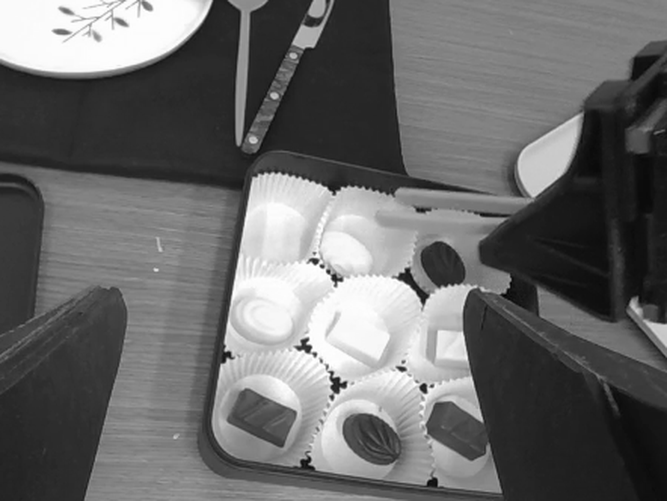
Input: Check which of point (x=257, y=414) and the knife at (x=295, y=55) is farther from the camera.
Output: The knife at (x=295, y=55).
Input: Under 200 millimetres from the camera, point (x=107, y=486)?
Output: No.
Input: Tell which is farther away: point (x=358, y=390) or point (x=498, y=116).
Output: Point (x=498, y=116).
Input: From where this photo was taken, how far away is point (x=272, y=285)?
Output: 366 millimetres.
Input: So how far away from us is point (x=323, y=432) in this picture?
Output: 341 millimetres.
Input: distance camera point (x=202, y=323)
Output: 356 millimetres.
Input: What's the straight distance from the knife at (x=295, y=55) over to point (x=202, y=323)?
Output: 223 millimetres.
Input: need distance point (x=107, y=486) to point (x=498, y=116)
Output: 393 millimetres.
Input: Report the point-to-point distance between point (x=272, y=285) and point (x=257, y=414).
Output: 79 millimetres.
